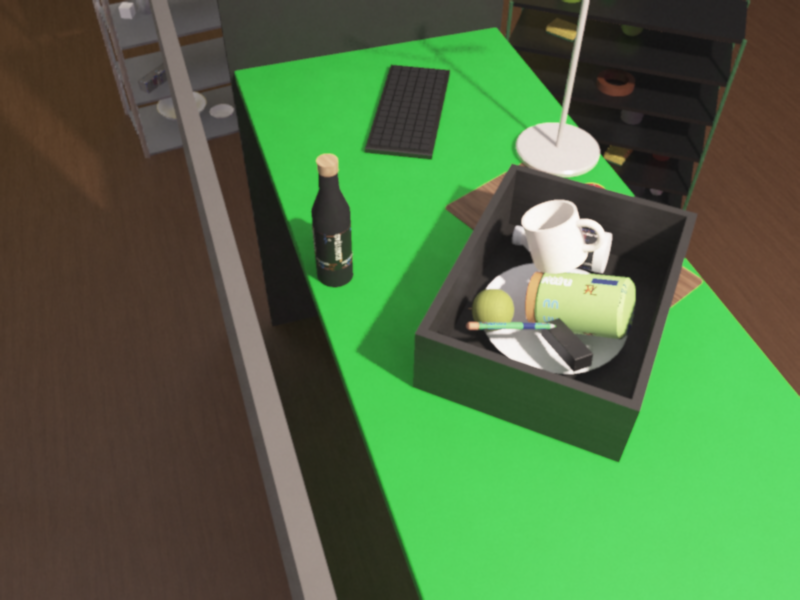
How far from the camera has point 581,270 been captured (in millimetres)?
1265

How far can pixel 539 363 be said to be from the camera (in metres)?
1.145

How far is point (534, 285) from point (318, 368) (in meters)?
1.157

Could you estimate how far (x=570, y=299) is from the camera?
1.125m

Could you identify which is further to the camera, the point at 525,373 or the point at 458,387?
the point at 458,387

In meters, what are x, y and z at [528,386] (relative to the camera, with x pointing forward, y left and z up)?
(1.025, -0.166, -0.112)

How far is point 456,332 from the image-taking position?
120.4cm

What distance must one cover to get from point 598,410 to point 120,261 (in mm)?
1888

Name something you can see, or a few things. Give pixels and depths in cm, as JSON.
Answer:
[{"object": "mug", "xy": [560, 240], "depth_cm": 112.3}, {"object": "block", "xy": [567, 345], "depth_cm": 109.1}]

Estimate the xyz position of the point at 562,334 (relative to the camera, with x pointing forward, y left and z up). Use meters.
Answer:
(1.109, -0.227, -0.048)

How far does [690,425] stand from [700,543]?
6.93 inches

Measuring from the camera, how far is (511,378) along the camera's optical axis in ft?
3.375

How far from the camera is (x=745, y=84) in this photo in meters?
3.206

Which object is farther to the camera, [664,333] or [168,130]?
[168,130]

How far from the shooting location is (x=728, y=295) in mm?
2416

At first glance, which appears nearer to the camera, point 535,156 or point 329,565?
point 535,156

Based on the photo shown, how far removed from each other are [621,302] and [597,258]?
0.148m

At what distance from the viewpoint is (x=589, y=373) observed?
3.784 feet
